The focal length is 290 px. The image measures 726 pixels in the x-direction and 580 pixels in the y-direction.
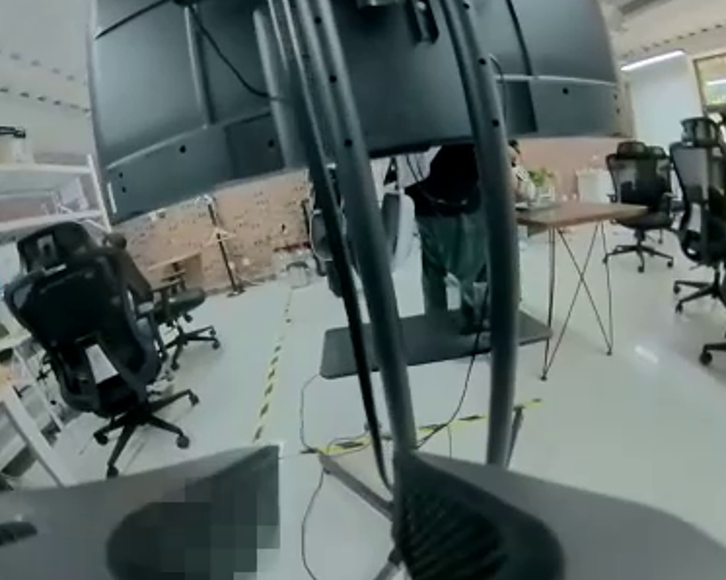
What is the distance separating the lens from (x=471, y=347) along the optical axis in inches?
22.01

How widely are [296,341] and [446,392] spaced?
125.1 cm

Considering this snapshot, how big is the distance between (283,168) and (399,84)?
24.5 centimetres

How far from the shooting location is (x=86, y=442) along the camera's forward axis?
4.281 ft

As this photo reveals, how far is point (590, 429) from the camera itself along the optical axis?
947mm

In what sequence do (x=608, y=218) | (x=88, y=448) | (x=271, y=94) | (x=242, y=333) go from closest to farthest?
1. (x=271, y=94)
2. (x=608, y=218)
3. (x=88, y=448)
4. (x=242, y=333)

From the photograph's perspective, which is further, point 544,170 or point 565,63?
point 544,170

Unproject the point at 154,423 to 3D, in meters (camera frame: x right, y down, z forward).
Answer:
(-1.184, 0.767, 1.361)

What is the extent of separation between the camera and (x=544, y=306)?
6.390 ft

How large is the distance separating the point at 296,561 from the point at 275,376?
1223mm

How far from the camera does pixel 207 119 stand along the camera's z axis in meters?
0.456

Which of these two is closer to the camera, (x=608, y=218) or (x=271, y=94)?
(x=271, y=94)

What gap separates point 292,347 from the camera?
214.7cm

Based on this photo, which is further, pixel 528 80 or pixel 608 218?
pixel 608 218

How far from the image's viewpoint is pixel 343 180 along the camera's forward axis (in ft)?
1.307

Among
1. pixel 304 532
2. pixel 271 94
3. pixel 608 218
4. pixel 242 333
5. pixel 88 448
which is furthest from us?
pixel 242 333

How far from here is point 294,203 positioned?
12.681ft

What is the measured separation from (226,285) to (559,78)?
441.1cm

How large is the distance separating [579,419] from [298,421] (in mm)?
1264

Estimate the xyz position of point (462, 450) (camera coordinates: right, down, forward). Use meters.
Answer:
(0.396, 0.624, 1.045)

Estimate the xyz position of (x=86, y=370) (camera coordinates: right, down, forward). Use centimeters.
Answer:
(-116.4, 34.0, 92.1)

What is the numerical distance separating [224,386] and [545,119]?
2045 millimetres

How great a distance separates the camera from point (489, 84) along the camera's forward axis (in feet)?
1.185
